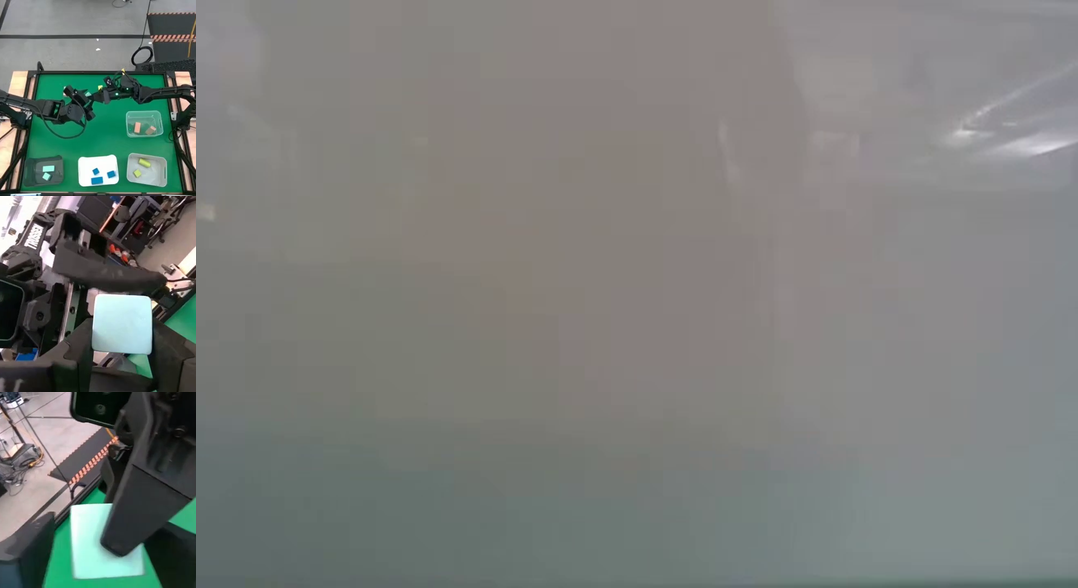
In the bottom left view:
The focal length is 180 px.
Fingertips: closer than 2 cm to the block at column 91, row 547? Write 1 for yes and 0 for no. 0
